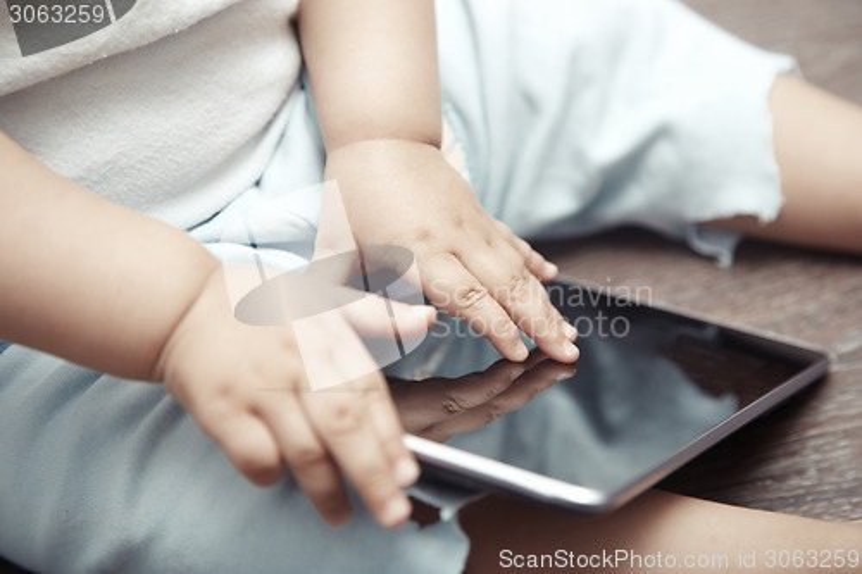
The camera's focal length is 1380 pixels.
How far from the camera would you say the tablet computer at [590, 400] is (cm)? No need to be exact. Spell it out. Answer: Fifty-three centimetres
